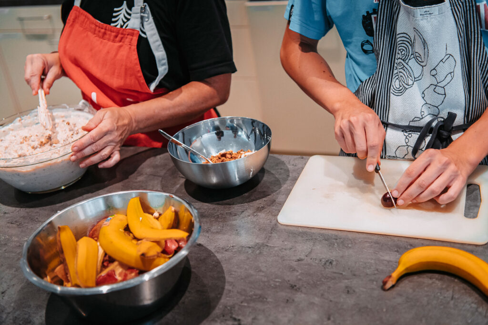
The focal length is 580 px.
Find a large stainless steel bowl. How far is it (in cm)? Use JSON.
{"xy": [218, 142], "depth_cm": 128.9}
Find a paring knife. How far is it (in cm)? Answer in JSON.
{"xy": [384, 183], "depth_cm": 105.6}
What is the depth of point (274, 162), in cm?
127.7
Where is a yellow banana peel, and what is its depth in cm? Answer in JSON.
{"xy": [124, 245], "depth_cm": 89.1}
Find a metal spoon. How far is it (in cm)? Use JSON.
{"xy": [183, 145], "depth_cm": 121.1}
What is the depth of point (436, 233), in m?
0.984
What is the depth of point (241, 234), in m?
1.050
